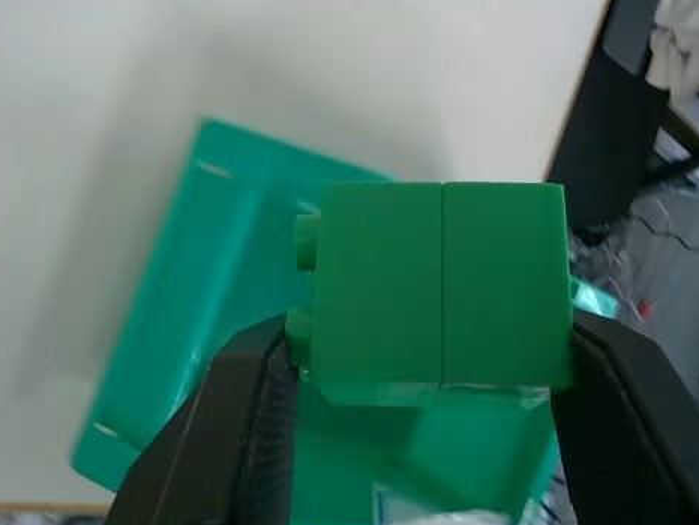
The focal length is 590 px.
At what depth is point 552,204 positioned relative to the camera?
9.5 cm

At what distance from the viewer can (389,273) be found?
9.1 cm

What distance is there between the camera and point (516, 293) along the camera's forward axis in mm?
88

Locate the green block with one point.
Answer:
[437, 288]

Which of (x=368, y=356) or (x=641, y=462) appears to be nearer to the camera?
(x=641, y=462)

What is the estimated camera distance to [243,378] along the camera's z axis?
0.250 ft

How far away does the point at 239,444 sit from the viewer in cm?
6.5

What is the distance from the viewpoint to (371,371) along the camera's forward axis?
88 millimetres

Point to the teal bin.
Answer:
(197, 350)

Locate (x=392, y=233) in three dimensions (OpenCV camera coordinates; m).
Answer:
(0.007, -0.005, 0.094)

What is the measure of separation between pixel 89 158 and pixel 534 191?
176 millimetres

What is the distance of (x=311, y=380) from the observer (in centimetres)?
8.8

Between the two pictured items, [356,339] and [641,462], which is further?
[356,339]

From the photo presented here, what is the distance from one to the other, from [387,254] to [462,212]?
14 mm

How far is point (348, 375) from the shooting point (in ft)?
0.289

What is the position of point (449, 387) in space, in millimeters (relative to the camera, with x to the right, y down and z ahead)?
(15, 19, 88)
